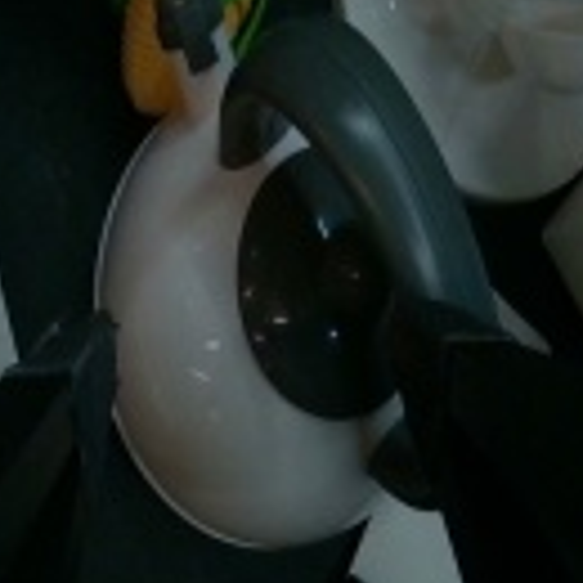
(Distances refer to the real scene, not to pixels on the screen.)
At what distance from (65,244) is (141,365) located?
0.185ft

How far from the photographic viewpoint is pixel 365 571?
0.273 m

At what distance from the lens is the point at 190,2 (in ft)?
0.653

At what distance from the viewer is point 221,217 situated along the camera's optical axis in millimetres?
209

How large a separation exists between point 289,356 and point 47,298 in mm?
97

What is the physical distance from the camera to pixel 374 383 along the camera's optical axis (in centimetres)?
20.3

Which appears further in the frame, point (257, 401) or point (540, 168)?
point (540, 168)

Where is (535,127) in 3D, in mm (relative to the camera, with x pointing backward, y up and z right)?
(-304, 52, 101)

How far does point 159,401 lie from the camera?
0.707ft

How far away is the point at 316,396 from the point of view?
0.203 meters

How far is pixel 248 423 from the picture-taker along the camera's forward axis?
0.689ft

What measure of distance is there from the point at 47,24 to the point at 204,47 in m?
0.088

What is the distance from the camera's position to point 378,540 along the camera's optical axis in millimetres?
276

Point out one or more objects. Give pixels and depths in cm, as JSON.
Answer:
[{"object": "lidded white pot", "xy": [316, 284], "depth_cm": 19.8}]

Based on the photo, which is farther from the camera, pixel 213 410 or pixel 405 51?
pixel 405 51

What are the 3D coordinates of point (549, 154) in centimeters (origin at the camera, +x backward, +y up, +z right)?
(-30.5, 4.3, 10.7)

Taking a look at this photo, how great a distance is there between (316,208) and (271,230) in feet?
0.045

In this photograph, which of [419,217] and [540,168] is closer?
[419,217]
